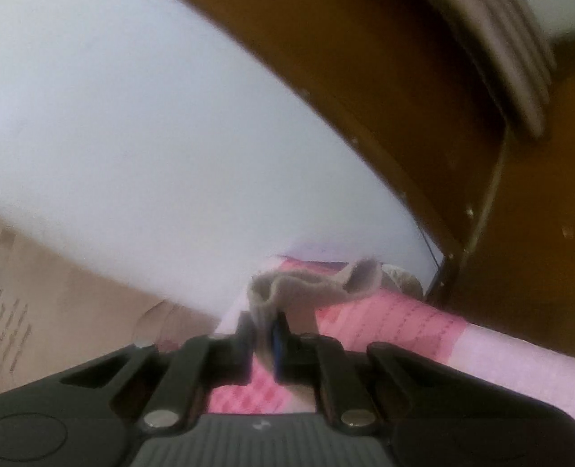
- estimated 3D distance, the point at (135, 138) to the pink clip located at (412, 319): Not found.
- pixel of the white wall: (108, 98)
